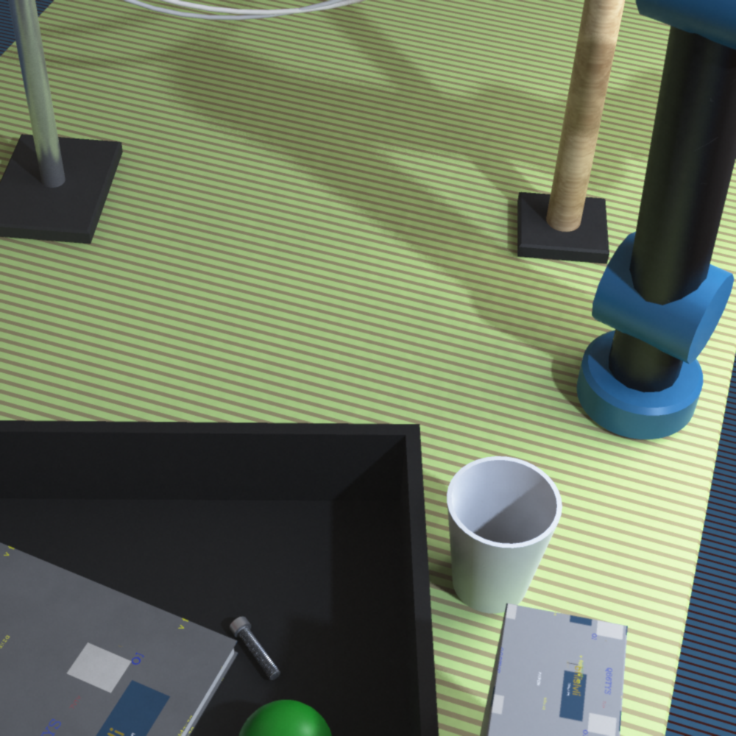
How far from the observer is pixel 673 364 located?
0.941 m

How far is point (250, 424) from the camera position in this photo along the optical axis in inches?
34.19

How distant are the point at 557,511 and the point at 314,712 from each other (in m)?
0.194

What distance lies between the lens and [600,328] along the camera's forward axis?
1.052m

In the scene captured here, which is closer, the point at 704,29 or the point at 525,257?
the point at 704,29

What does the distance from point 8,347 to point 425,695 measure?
0.466m

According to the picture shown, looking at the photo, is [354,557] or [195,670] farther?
[354,557]

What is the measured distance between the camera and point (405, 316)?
3.457 ft

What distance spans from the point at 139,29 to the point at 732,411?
1.008m

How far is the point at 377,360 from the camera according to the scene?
1.018 m

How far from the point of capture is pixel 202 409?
0.976 metres

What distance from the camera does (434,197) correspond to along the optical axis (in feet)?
3.806

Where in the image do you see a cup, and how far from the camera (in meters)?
(500, 516), 0.868 meters

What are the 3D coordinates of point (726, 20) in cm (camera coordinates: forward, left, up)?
(68.3, -18.9, 18.3)

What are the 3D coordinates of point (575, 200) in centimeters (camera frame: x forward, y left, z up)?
(108.7, -17.4, 14.0)

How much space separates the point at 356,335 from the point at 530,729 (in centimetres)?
47.0

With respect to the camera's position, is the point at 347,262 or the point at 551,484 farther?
the point at 347,262

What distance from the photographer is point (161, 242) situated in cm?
110.5
